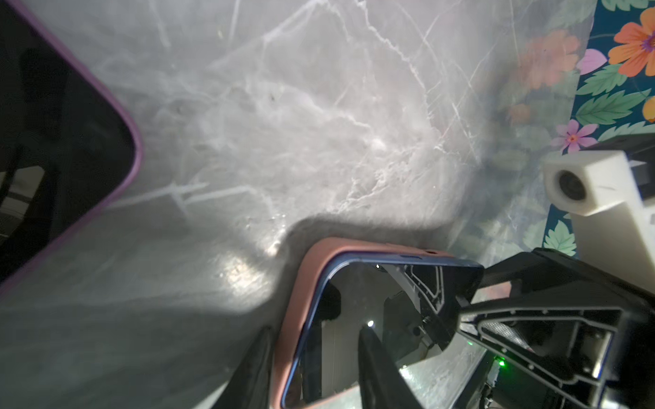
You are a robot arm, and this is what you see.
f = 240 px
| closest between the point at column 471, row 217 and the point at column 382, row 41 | The point at column 382, row 41. |
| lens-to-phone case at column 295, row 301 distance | 91 mm. |
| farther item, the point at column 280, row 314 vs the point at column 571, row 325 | The point at column 571, row 325. |
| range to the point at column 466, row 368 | 312 mm. |
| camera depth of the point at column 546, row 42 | 244 mm. |
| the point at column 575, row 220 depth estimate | 160 mm. |
